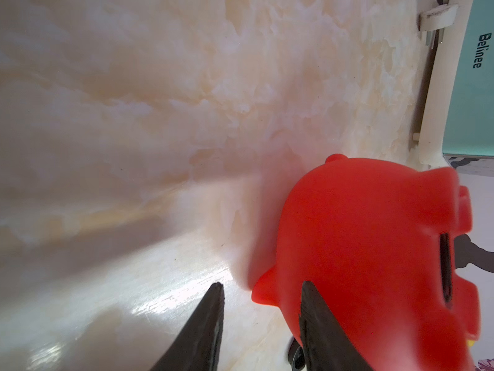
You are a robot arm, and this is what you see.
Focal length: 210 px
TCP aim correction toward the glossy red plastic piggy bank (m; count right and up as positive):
0.05, 0.03
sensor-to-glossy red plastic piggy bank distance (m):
0.10
